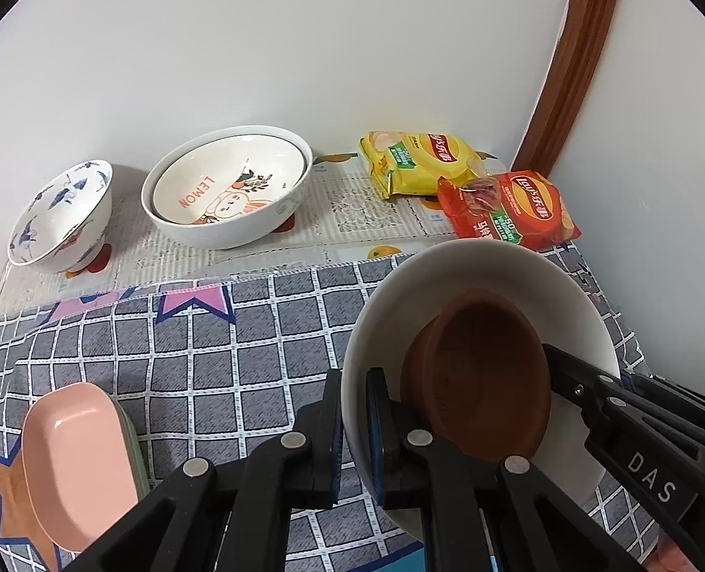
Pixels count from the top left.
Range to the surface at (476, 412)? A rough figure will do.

roughly 0.12 m

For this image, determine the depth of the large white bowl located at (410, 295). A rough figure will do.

roughly 0.12 m

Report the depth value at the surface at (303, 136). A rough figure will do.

roughly 0.42 m

